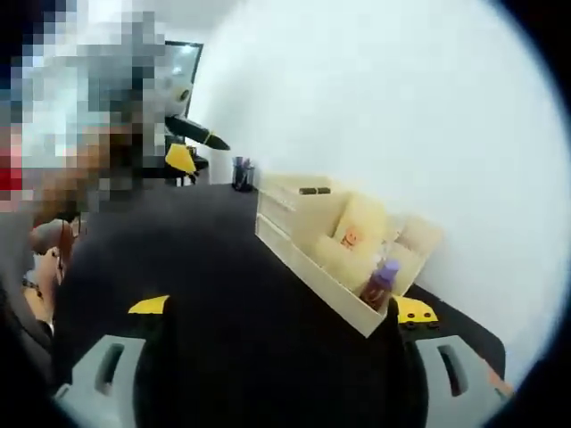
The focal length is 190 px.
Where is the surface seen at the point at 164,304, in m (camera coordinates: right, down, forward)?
(-0.069, 0.053, 0.085)

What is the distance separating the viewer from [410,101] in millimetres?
293

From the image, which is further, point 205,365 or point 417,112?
point 417,112

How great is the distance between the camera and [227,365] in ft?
0.530

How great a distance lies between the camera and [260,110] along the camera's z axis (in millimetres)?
744

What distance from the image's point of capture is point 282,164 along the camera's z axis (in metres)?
0.675

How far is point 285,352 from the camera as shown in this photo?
194 mm

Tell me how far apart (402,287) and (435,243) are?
0.119 metres

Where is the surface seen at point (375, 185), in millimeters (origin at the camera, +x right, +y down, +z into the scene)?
(218, -67, 409)

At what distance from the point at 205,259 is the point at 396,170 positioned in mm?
445

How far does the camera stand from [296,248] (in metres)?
0.337

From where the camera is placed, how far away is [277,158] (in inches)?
27.36

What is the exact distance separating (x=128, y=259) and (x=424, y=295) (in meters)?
0.630

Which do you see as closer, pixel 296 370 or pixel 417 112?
pixel 296 370

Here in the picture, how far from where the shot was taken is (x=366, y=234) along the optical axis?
33.7 cm

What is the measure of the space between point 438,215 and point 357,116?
30.8cm

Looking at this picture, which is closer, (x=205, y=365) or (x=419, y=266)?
(x=205, y=365)

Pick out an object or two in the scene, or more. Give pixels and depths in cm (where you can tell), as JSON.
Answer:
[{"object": "open cream organiser tray", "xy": [326, 278], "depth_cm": 28.1}, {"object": "purple cap", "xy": [380, 283], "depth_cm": 22.8}, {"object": "dark monitor", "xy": [182, 67]}]
